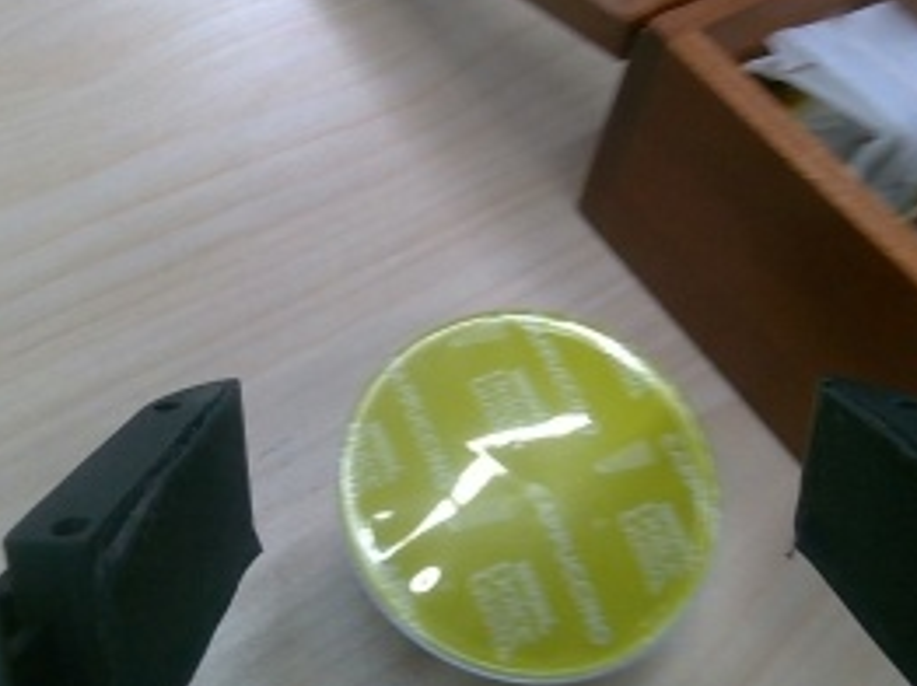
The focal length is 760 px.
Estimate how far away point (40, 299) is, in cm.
14.9
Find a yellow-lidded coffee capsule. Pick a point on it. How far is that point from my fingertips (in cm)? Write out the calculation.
Where the fingertips would meet: pixel (516, 425), depth ≈ 11.4 cm
Yellow-lidded coffee capsule: pixel (530, 488), depth ≈ 10.1 cm
Ahead = object depth − fingertip depth = 10.1 − 11.4 = -1.3 cm
Right of the fingertips ≈ 0.1 cm
Down from the fingertips ≈ 0.8 cm
Distance = √(ahead² + right² + down²) = √((-1.3)² + 0.1² + 0.8²) = 1.5 cm
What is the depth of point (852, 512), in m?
0.084
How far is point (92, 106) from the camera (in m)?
0.172
